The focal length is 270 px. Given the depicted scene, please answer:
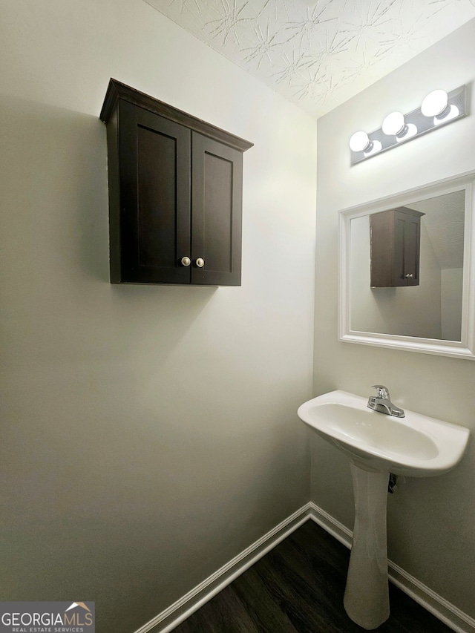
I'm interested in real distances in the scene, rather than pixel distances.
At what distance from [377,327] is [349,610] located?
1.36 m

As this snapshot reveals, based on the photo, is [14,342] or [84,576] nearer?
[14,342]

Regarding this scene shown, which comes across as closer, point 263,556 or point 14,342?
point 14,342

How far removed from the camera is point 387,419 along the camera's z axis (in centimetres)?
130

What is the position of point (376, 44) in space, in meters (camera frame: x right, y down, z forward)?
(0.63, -1.24, 1.20)

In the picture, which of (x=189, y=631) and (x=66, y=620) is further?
(x=189, y=631)

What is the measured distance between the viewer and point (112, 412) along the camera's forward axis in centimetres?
105

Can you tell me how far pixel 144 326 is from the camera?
1106 mm

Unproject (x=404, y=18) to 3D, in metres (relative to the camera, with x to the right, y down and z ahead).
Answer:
(0.68, -1.23, 1.09)

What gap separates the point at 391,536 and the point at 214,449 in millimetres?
1068

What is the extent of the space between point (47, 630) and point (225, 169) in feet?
5.92

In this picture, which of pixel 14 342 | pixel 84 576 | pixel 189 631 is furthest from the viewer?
pixel 189 631

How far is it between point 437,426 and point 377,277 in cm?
77

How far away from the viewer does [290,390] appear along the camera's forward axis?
1.68m

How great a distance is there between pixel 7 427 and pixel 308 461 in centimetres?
170

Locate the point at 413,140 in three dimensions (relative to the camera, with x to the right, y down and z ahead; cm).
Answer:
(85, -85, 129)

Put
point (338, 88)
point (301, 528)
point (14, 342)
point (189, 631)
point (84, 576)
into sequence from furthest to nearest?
1. point (301, 528)
2. point (338, 88)
3. point (189, 631)
4. point (84, 576)
5. point (14, 342)

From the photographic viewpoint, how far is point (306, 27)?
112cm

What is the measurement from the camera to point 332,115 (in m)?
1.62

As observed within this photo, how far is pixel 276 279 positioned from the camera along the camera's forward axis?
156cm

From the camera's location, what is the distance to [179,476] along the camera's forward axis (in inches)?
48.5

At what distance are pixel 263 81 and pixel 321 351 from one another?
1.58 metres

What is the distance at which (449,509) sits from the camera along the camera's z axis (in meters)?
1.21
